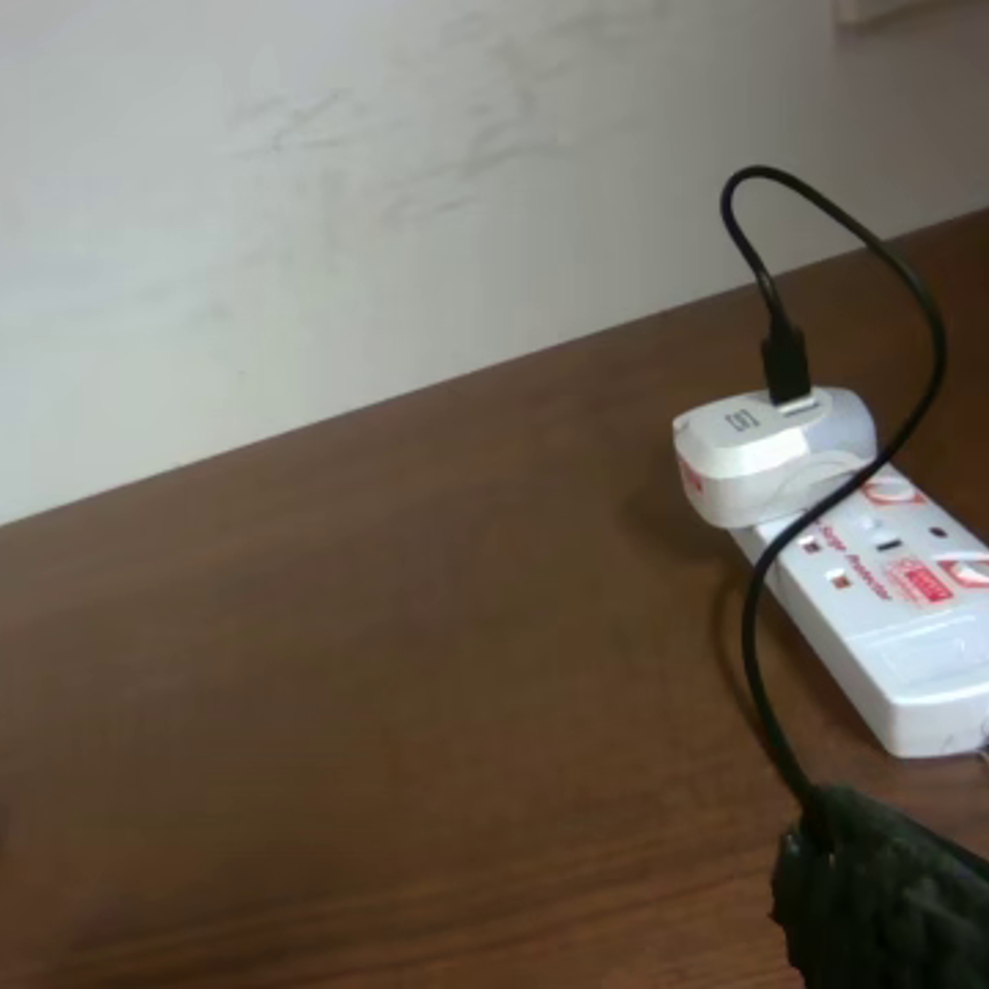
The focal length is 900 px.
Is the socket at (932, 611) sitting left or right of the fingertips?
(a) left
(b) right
(b)

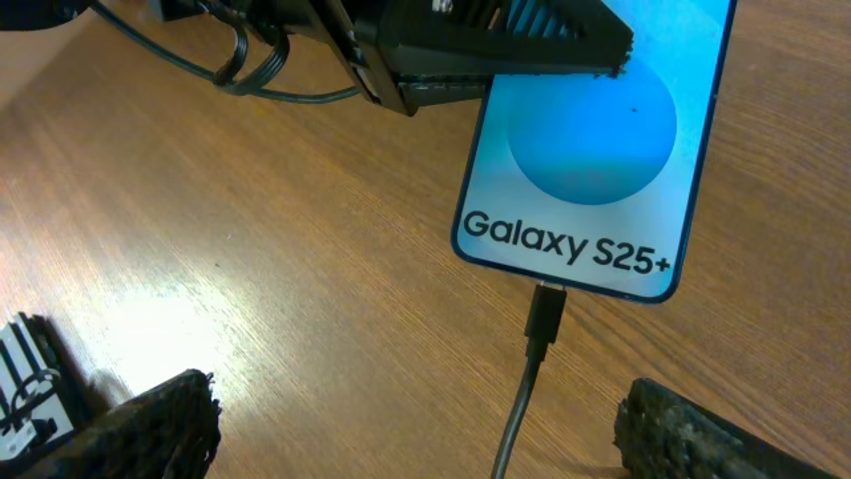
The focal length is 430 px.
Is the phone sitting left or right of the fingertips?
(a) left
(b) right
(b)

